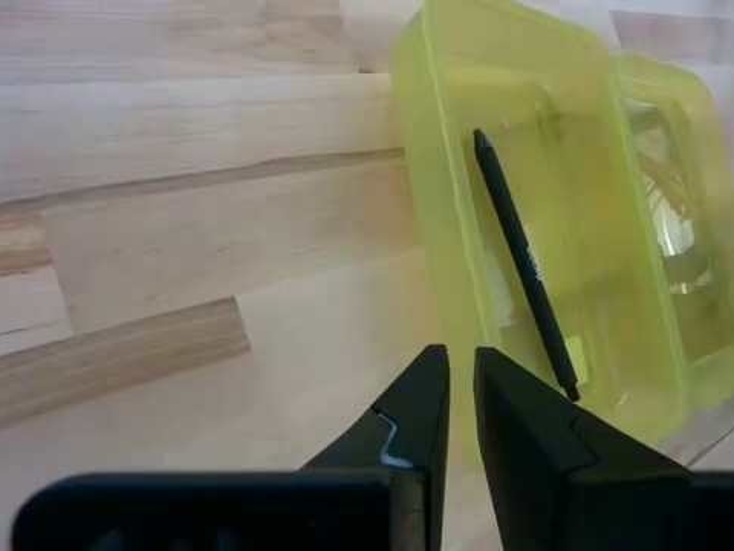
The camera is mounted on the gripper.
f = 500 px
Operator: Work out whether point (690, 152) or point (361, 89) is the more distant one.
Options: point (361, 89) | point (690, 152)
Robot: point (690, 152)
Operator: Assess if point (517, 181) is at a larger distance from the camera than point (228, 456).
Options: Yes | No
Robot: Yes
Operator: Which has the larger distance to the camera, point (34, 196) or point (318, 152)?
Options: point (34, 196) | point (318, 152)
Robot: point (318, 152)
